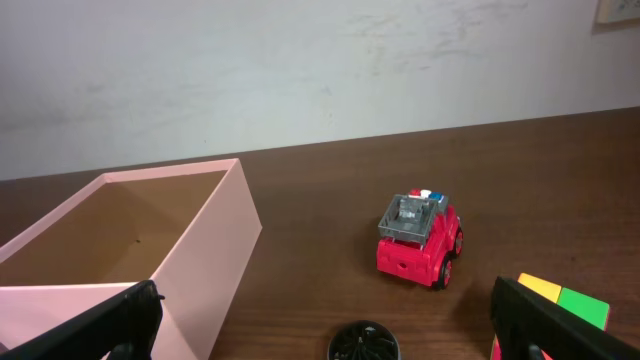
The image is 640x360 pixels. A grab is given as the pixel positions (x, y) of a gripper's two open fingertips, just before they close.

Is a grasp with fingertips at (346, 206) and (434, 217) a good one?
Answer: No

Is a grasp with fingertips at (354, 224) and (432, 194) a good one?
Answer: No

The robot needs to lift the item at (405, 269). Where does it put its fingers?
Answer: [[379, 214], [467, 247]]

